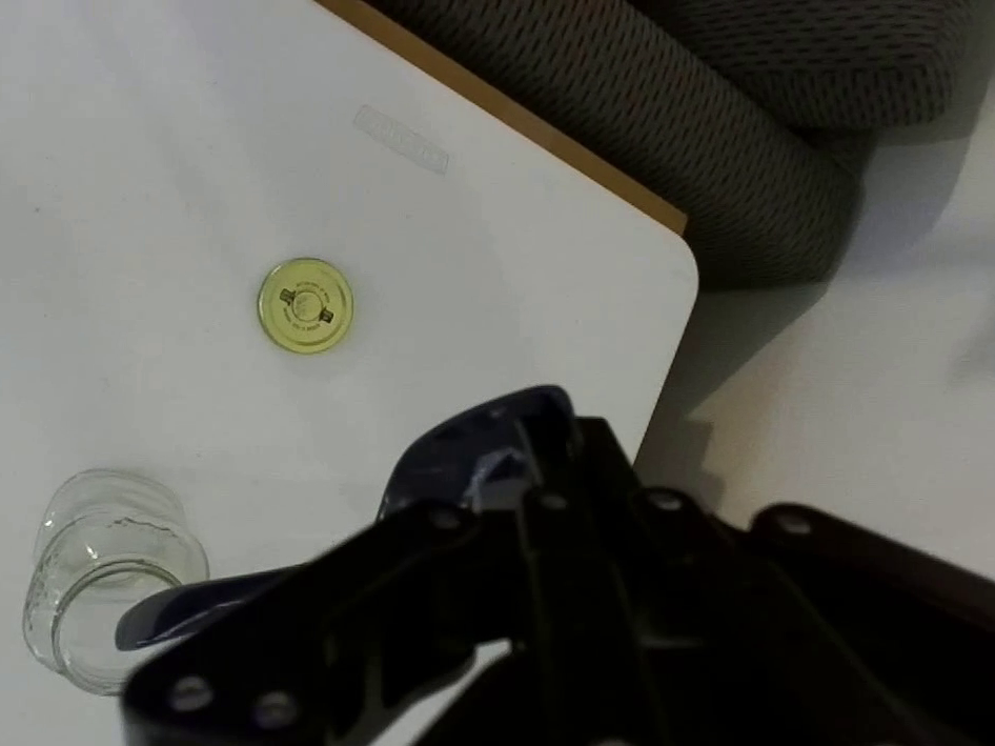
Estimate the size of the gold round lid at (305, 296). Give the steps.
Physical span ≈ 6.5 cm
Edges: (305, 258), (305, 353)
Span in pixels = 353 - 258 = 95 px
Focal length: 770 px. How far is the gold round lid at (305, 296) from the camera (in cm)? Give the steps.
Distance = focal length · physical span / span in pixels = 770 · 6.5 / 95 = 52.7 cm
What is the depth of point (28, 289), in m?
0.468
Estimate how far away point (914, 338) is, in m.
0.759
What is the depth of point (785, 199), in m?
0.804
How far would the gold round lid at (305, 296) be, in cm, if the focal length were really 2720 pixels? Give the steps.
Distance = focal length · physical span / span in pixels = 2720 · 6.5 / 95 = 186.1 cm
